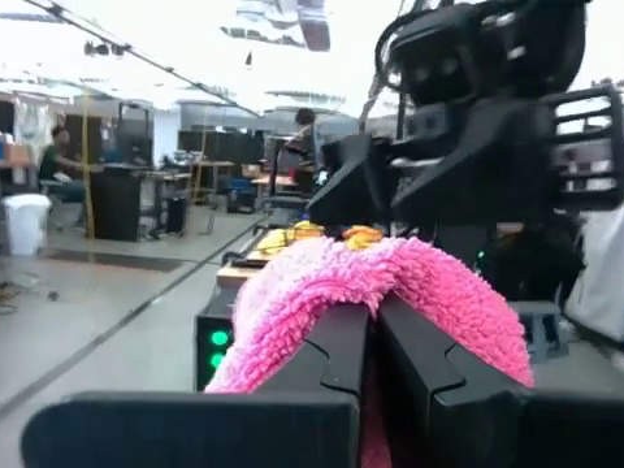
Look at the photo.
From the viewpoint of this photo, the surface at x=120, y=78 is 206.2 inches away.
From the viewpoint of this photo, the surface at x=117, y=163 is 210.3 inches away.
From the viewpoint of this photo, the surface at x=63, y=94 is 202.2 inches away.
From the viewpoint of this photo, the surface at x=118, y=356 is 106.6 inches away.
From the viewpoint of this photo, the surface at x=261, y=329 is 3.7 inches away.
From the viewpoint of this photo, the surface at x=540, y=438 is 1.4 inches away.
